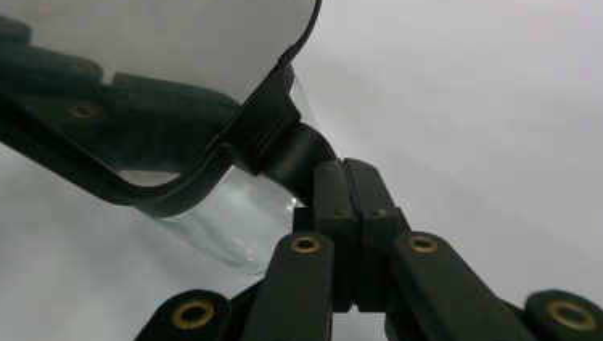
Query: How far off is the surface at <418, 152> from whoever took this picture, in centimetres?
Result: Around 16.9 centimetres.
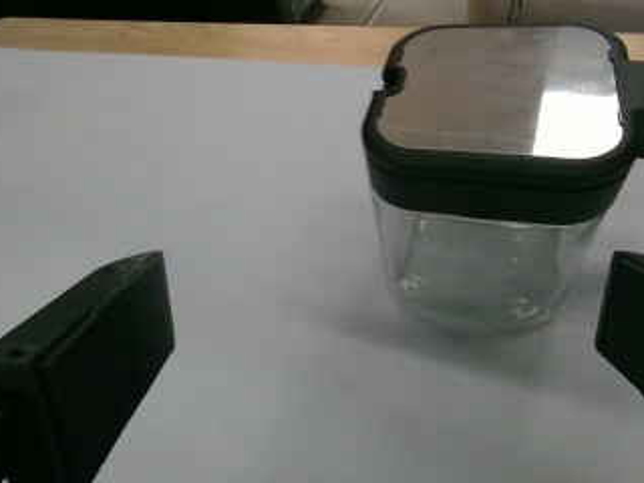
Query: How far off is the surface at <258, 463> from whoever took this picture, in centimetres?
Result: Around 15.9 centimetres.
